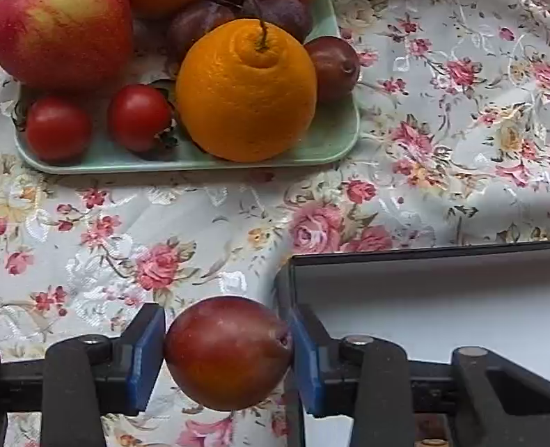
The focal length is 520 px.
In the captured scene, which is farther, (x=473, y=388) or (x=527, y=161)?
(x=527, y=161)

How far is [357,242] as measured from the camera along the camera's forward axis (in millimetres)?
262

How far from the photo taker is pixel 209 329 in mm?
137

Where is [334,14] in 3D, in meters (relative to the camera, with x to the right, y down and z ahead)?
(0.039, -0.130, 0.307)

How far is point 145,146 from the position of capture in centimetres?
25.1

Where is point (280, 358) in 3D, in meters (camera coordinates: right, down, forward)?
(0.002, 0.037, 0.138)

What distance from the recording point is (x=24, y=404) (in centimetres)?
9.1

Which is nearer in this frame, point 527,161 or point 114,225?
point 114,225

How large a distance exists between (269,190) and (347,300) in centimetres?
6.9

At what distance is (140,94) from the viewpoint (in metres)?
0.24

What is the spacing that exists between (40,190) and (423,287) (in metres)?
0.20

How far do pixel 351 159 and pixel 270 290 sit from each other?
8.7 centimetres

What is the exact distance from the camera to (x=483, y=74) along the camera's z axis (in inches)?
12.90

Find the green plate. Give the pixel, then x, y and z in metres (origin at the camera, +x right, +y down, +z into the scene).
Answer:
[191, 157], at (-0.043, -0.035, 0.267)

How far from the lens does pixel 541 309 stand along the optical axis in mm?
272

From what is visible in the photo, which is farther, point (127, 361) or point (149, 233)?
point (149, 233)

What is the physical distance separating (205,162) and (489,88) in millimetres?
202

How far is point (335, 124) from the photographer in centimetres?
28.8
